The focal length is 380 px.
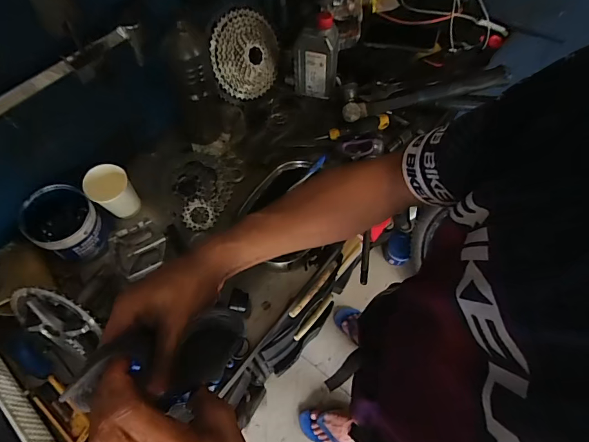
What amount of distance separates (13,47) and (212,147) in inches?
14.22

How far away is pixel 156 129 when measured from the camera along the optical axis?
2.452 feet

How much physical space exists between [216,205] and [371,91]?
0.396 m

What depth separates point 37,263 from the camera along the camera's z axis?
1.924 feet

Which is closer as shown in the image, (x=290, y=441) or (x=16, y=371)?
(x=16, y=371)

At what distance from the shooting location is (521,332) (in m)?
0.242

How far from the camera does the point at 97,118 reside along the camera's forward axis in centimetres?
68.3

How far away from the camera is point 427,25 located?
0.814 meters

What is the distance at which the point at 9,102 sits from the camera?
1.600 feet

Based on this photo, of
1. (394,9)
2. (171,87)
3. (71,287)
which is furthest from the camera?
(394,9)

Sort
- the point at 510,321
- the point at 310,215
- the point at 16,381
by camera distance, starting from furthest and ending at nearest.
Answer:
1. the point at 16,381
2. the point at 310,215
3. the point at 510,321

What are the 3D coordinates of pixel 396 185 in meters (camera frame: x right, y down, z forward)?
(0.115, -0.040, 0.431)

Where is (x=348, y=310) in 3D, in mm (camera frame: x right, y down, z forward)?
(206, 338, 1445)

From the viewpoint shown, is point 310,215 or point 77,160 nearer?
point 310,215

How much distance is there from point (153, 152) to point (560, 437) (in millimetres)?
738

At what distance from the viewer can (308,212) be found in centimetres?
41.5

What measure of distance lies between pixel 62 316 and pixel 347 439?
104.8cm

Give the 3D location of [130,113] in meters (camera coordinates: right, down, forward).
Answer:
(-0.304, -0.200, 0.709)

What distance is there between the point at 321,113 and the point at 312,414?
1.009 m

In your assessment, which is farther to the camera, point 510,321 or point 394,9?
point 394,9

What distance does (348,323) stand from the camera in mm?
1401

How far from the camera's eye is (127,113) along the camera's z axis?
707 millimetres

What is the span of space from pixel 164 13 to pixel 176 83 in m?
0.128
